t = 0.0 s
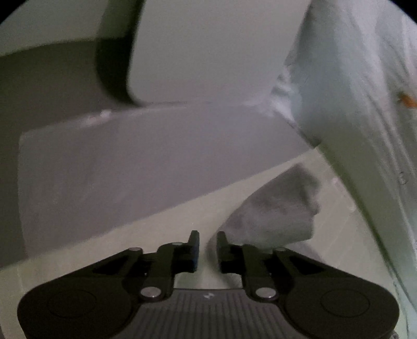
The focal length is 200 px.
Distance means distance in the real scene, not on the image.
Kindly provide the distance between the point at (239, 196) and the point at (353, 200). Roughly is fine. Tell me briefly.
It's about 292 millimeters.
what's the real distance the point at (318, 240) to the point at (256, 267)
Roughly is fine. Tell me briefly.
Best guess: 184 millimeters.
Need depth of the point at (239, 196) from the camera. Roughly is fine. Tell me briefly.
Maybe 208 millimeters.
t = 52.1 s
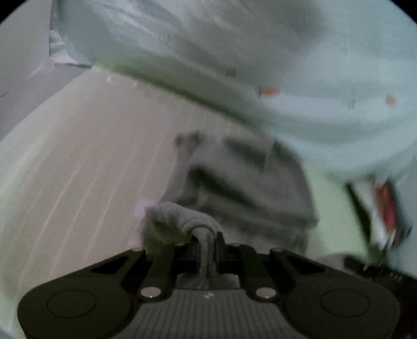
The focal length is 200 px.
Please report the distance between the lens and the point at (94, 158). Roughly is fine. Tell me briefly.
It's 282 millimeters away.
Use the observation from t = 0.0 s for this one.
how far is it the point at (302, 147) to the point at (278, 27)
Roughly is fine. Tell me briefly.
Straight line: 241 millimeters.
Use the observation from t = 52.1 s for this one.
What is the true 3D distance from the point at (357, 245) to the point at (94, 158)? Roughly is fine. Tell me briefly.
797 millimeters or so.
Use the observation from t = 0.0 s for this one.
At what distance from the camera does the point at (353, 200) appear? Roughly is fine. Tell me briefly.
I'd say 322 millimeters.
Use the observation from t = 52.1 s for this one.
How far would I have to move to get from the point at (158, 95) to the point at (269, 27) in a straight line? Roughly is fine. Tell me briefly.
Roughly 365 millimeters.
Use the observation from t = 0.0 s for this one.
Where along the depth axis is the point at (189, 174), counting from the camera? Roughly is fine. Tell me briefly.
197 millimeters, roughly.
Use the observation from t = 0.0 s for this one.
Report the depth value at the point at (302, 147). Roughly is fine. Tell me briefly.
The point at (302, 147) sits about 339 millimeters away.
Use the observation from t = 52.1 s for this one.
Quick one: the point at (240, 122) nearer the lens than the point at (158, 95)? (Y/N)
N.
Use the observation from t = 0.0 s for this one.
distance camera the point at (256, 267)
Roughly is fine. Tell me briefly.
I'd say 79 millimeters.
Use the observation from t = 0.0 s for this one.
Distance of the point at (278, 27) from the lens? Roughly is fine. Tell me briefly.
Roughly 255 millimeters.
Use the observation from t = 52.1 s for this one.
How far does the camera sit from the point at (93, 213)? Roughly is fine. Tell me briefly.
It's roughly 232 millimeters from the lens.
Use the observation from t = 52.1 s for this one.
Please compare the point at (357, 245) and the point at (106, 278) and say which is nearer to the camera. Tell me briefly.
The point at (106, 278), by the look of it.
